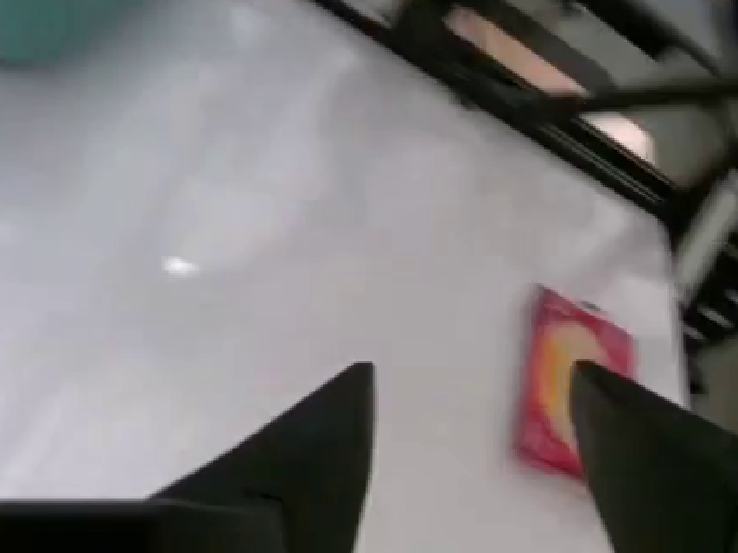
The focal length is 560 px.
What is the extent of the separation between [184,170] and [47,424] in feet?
0.586

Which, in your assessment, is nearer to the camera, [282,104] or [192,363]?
[192,363]

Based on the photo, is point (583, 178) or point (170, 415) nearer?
point (170, 415)

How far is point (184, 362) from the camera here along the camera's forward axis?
12.60 inches

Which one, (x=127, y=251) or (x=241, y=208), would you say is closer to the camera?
(x=127, y=251)

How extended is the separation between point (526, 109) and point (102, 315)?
1.458ft

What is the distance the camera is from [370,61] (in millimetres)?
535

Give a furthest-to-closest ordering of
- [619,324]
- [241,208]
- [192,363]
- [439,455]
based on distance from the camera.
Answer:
[619,324] → [241,208] → [439,455] → [192,363]

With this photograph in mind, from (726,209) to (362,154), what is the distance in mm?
400

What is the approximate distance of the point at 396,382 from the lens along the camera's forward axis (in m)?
0.369

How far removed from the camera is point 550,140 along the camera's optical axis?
58.8cm

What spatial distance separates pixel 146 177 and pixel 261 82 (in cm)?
13.7

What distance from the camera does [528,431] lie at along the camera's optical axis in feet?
1.241

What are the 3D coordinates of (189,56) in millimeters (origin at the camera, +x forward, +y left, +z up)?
(439, 133, 165)

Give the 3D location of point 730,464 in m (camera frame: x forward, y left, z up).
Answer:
(0.061, -0.042, -0.022)

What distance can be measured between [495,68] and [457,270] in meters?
0.273

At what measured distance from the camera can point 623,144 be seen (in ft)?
2.142

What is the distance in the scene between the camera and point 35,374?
0.288 metres

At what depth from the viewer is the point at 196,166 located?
1.280ft

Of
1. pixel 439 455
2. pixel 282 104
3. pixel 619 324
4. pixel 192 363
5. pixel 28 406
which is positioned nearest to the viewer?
pixel 28 406

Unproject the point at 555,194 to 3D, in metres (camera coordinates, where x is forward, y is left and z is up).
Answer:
(0.559, -0.191, 0.084)

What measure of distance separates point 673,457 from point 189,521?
2.22 inches

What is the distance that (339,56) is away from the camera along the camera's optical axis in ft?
1.693
